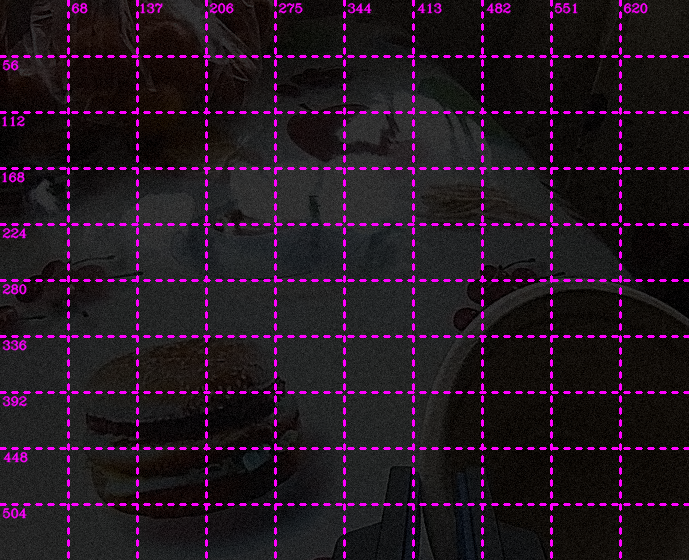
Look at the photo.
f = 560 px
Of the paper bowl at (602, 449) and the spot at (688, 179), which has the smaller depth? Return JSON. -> {"estimate": "paper bowl at (602, 449)"}
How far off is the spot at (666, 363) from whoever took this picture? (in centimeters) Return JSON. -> {"estimate_cm": 15.9}
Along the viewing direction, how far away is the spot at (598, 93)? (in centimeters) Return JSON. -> {"estimate_cm": 46.0}
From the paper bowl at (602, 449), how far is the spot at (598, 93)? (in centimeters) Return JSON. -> {"estimate_cm": 40.2}
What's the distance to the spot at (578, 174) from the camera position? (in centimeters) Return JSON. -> {"estimate_cm": 49.8}
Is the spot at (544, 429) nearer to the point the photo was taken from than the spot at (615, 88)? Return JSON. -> {"estimate": true}
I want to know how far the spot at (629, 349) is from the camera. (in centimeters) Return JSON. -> {"estimate_cm": 16.2}
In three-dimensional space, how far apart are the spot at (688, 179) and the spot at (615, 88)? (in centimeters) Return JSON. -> {"estimate_cm": 11.6}
